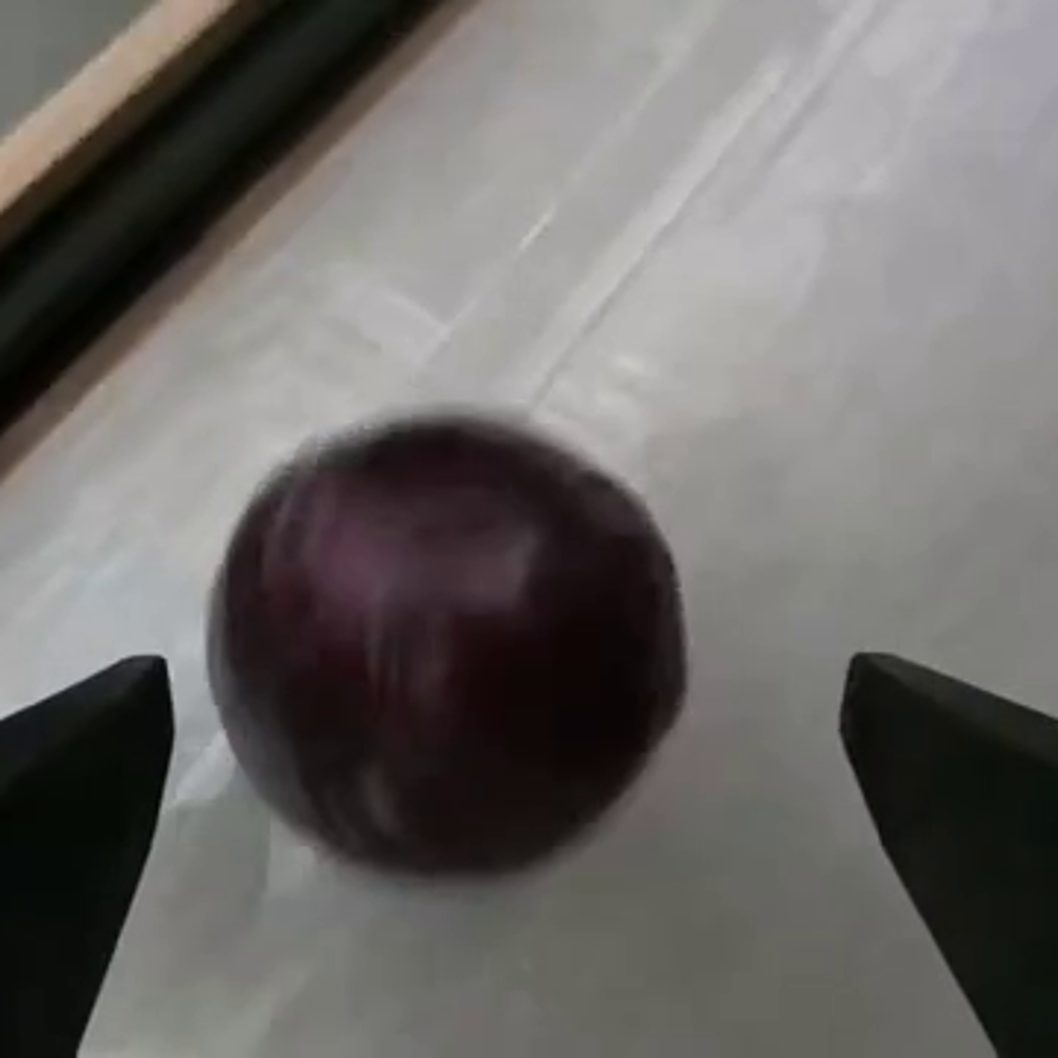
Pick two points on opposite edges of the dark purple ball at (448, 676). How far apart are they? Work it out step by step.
Real size ≈ 6.3 cm
Edges: (448, 418), (448, 877)
Size in the image = 877 - 418 = 459 px
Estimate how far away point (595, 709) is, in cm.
12.1
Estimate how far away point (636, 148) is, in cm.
19.1
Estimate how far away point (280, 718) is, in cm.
12.6
